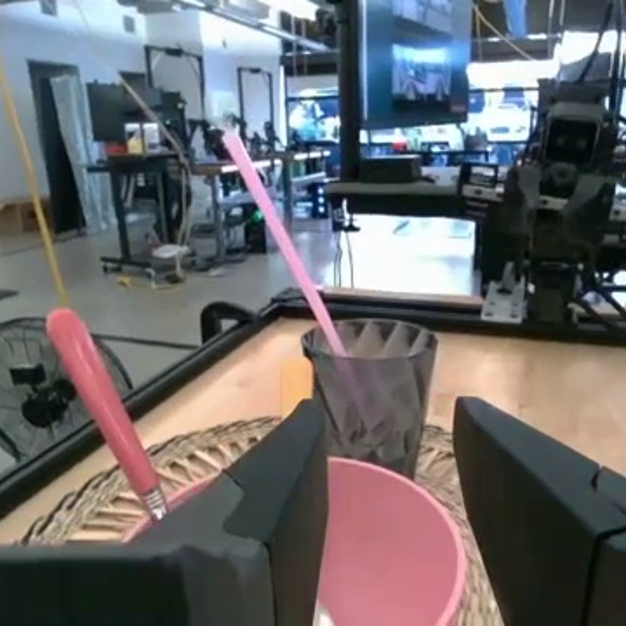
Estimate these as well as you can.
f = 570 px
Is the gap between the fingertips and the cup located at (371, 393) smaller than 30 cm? yes
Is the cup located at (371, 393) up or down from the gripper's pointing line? down
